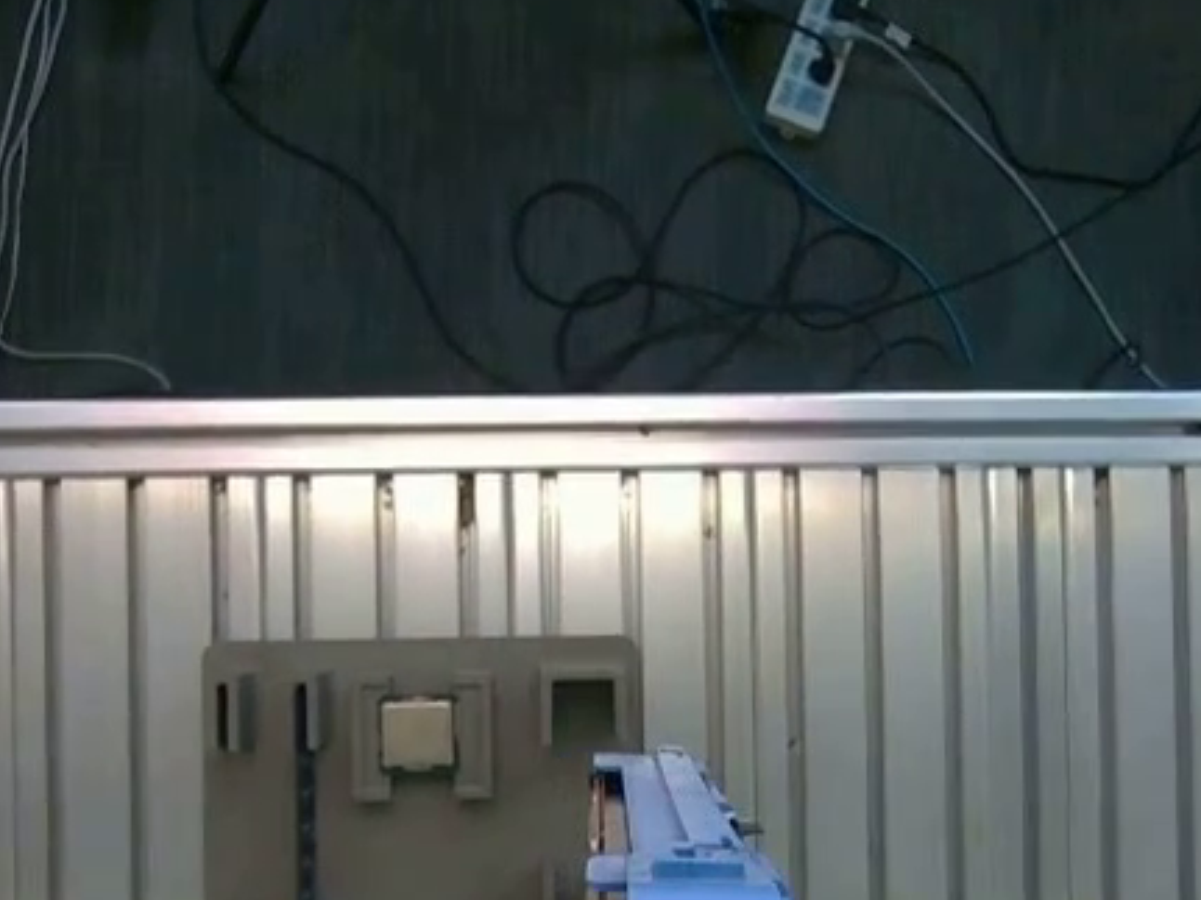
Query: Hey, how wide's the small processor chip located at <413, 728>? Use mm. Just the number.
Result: 34
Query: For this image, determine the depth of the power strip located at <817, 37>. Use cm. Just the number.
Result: 137.8
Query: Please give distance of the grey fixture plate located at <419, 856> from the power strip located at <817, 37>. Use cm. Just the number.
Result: 123.6
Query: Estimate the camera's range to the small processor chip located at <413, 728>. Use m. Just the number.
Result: 0.516
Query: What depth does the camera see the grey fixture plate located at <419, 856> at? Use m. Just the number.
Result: 0.528
